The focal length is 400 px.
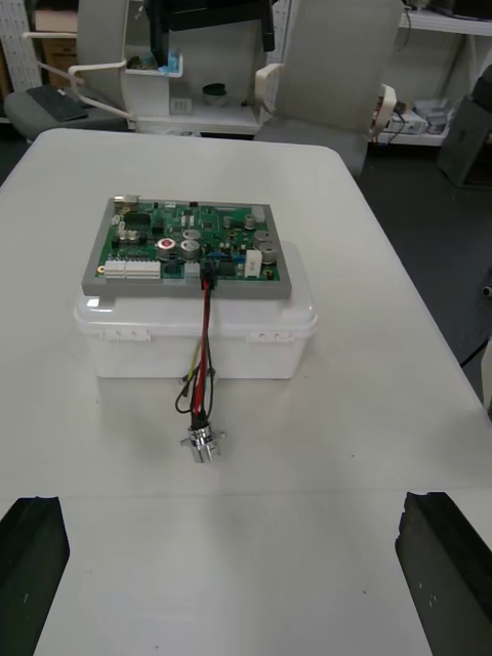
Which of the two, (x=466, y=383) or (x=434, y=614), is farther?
(x=466, y=383)

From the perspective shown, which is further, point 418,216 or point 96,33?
point 418,216

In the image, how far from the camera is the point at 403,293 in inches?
25.69

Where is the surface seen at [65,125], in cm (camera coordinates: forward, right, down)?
(159.7, -71.1, -80.7)

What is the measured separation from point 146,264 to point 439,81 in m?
3.27

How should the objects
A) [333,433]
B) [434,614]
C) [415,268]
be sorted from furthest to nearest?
1. [415,268]
2. [333,433]
3. [434,614]

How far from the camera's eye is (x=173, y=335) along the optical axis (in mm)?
411

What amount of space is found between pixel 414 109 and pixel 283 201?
2.57 metres

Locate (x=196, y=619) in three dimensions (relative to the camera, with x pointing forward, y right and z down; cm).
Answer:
(31.6, -3.7, 23.3)

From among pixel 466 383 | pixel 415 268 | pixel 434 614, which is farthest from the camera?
pixel 415 268

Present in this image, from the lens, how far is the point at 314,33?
5.159 ft

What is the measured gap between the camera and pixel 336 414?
47.0cm

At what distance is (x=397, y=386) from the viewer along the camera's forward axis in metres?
0.51

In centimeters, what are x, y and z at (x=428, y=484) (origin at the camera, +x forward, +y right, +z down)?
(41.9, 19.6, 16.6)

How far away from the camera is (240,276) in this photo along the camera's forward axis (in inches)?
15.33

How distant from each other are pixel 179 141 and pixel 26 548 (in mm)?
1062

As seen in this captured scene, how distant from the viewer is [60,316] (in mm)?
536

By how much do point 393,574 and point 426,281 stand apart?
1.72 m

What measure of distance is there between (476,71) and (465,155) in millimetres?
601

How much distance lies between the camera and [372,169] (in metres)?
2.67

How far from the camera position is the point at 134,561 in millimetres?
341

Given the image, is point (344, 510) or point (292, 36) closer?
point (344, 510)

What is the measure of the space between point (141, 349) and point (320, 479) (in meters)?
0.23
